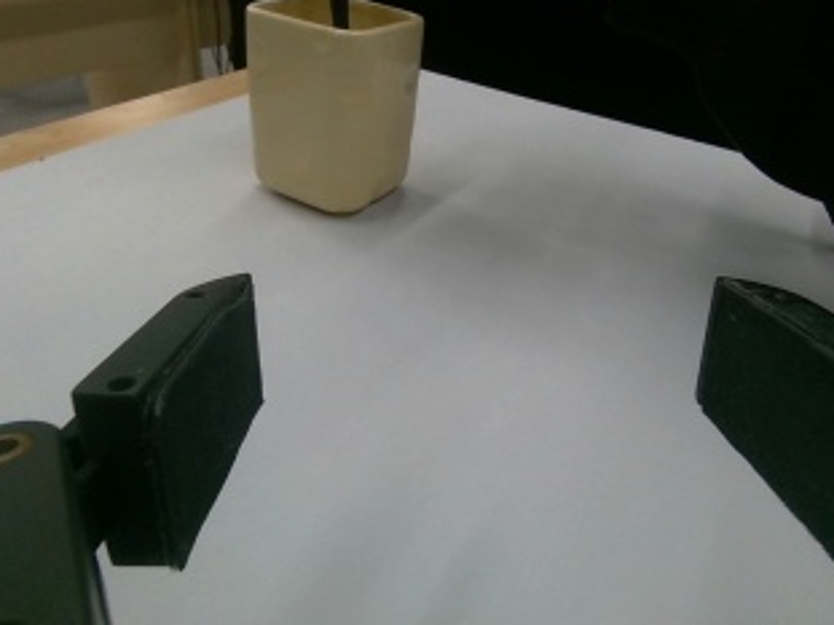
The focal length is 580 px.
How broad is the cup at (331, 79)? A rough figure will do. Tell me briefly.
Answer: Approximately 10 centimeters.
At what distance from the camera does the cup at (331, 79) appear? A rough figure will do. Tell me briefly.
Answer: I'd say 31 centimeters.
